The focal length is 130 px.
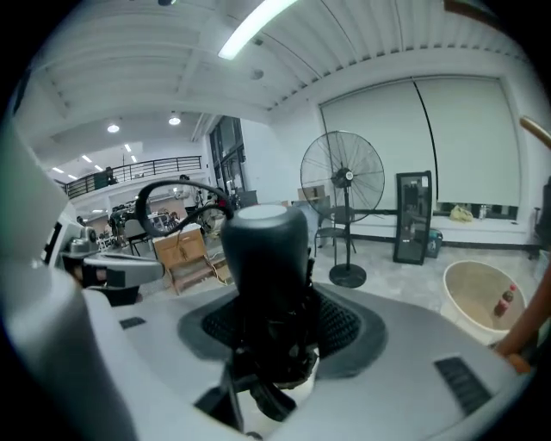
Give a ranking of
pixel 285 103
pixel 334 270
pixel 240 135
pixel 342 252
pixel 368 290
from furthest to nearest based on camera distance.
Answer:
pixel 240 135 → pixel 285 103 → pixel 342 252 → pixel 334 270 → pixel 368 290

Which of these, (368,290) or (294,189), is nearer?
(368,290)

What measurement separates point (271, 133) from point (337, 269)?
3.10 metres

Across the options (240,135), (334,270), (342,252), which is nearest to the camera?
(334,270)

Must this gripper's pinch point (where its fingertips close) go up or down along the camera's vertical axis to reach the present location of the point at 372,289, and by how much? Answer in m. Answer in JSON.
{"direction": "down", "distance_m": 0.634}

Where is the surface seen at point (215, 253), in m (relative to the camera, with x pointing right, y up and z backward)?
(-1.076, -0.587, -1.967)

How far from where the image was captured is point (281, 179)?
2.98 metres

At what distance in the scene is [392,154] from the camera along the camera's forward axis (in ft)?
5.03

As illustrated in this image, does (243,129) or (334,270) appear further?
(243,129)

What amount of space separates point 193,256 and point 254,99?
2984mm

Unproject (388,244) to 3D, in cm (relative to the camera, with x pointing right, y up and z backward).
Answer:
(170.3, -41.0, -167.4)

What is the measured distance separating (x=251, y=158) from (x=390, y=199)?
136.78 inches

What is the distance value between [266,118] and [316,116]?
122.3cm

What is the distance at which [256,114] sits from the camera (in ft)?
7.67

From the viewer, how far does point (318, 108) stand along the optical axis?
200.2 cm

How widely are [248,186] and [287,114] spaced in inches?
109.07

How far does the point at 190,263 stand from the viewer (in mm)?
1684

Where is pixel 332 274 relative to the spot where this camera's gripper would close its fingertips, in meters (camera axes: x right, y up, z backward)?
(0.586, -0.573, -1.214)

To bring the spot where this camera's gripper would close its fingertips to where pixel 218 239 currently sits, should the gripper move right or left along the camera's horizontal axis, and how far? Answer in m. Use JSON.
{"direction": "left", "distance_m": 1.272}

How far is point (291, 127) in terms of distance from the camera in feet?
7.88

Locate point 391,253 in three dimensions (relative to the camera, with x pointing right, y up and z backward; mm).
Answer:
(1524, -490, -1431)

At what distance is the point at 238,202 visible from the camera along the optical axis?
2.69 m

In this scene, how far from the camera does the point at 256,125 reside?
9.871ft

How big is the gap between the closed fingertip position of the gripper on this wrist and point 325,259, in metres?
1.80

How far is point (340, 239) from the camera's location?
7.359 feet

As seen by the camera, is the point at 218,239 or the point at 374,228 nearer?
the point at 374,228

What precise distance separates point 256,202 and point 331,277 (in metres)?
2.33
